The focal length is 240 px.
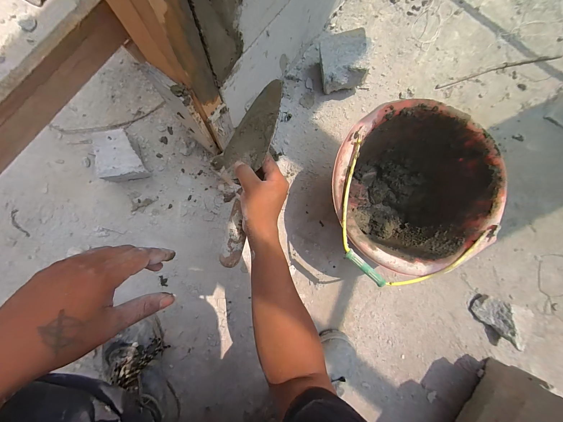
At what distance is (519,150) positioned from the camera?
64.6cm

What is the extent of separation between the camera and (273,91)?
1.152ft

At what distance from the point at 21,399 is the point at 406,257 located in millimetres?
519

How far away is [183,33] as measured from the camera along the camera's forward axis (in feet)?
0.842

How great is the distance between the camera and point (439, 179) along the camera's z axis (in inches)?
19.66

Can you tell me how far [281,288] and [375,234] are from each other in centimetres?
33.0

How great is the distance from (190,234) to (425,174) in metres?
0.547

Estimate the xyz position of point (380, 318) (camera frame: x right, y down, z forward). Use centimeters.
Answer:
(23.0, 25.3, 55.8)

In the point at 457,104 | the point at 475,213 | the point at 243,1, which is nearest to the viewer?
the point at 243,1

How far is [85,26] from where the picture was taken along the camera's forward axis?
27.6cm

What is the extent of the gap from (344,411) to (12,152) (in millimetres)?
485

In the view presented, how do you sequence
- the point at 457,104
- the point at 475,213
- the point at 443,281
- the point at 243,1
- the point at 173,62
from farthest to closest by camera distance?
the point at 457,104 → the point at 443,281 → the point at 475,213 → the point at 243,1 → the point at 173,62

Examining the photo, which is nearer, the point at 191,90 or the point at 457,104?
the point at 191,90

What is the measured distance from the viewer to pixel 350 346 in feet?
1.646

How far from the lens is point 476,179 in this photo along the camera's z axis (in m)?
0.421

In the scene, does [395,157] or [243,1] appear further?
[395,157]

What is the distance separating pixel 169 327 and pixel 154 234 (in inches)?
8.20

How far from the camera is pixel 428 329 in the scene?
1.851ft

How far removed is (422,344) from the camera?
565mm

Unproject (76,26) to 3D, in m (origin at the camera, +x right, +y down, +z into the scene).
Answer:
(-0.230, -0.207, 0.268)

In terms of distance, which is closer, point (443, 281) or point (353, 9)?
point (443, 281)

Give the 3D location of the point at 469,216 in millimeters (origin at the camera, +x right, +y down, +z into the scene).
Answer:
(334, 11, 425)

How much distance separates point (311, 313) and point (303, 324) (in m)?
0.255
